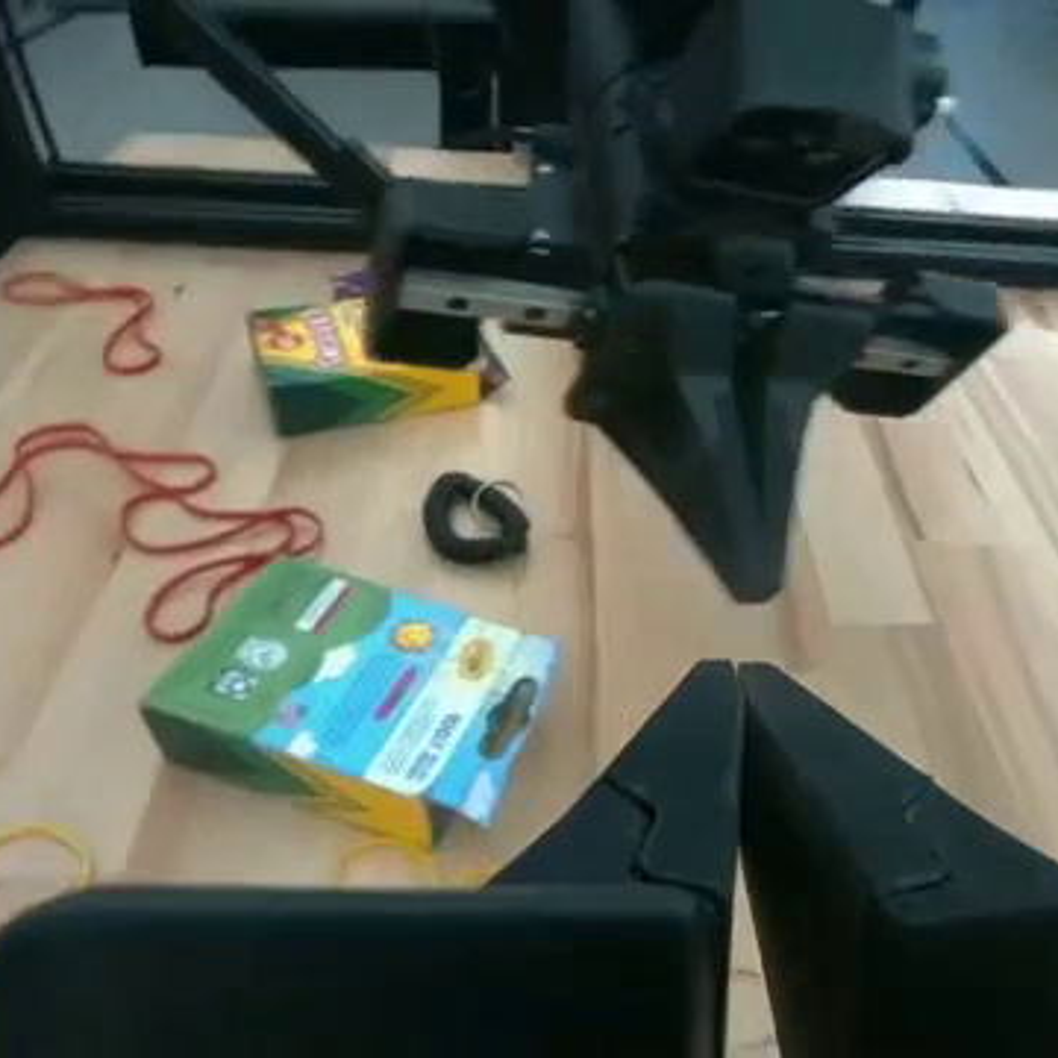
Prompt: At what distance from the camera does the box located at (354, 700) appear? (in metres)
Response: 0.293

